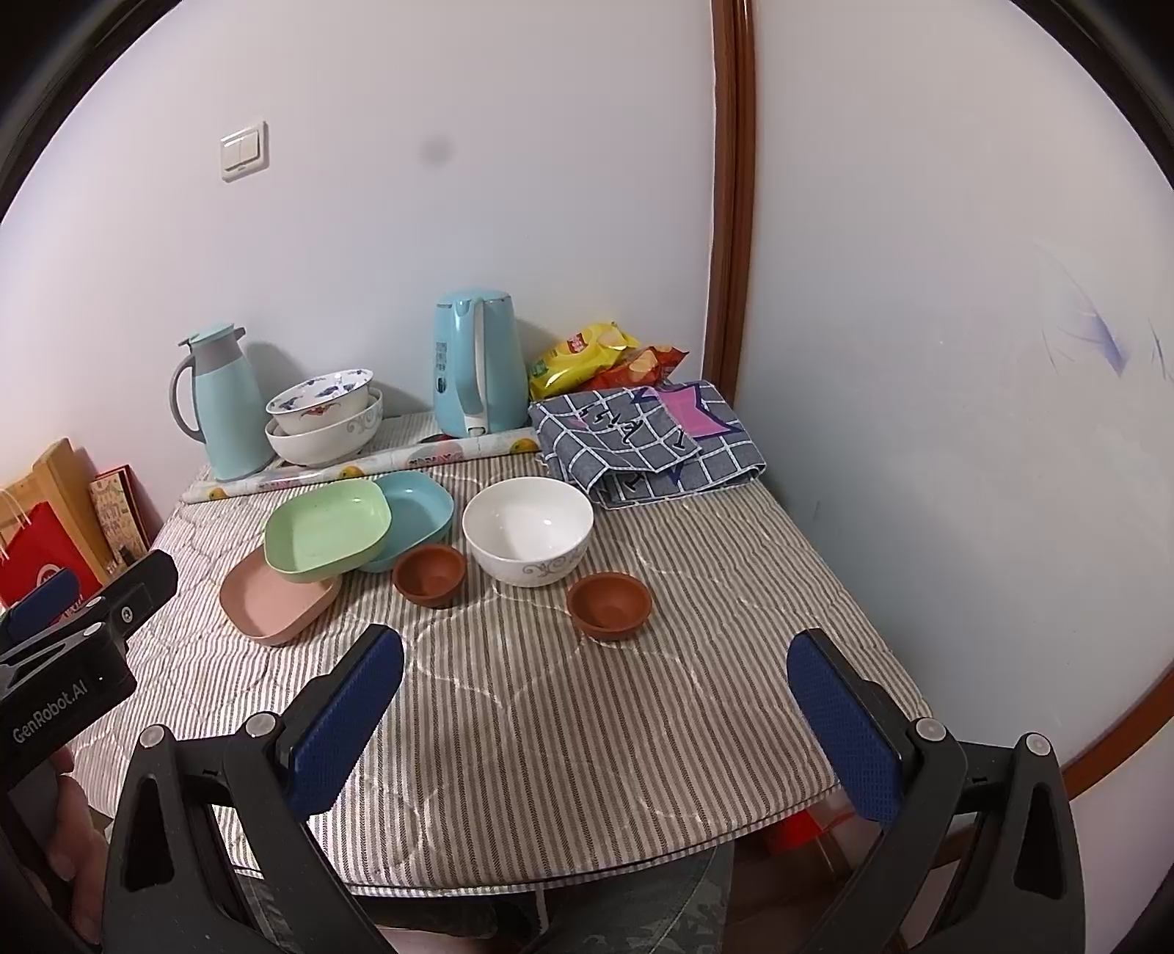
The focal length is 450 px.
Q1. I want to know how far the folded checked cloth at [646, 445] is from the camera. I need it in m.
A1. 0.569

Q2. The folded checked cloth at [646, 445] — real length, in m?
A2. 0.272

